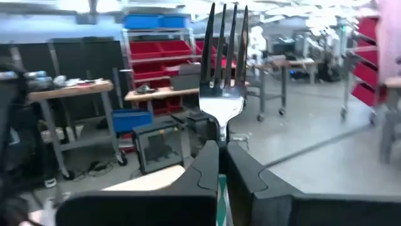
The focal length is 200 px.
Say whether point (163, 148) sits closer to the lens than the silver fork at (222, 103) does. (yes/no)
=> no
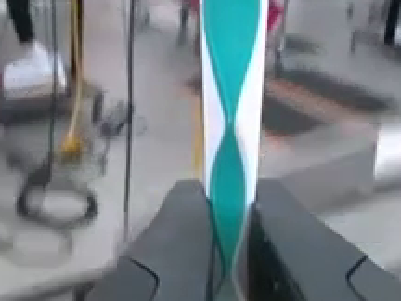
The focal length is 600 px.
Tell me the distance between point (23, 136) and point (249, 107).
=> I'd say 257 centimeters.
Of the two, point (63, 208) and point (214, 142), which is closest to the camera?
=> Should be point (214, 142).
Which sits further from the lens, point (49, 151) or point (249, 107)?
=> point (49, 151)
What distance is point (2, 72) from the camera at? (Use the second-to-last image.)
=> About 43 centimeters from the camera.
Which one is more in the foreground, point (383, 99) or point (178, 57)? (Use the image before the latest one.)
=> It looks like point (383, 99) is nearer.
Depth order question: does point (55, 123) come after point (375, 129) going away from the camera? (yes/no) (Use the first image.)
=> no
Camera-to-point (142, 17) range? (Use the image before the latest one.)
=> Depth: 326 centimeters.
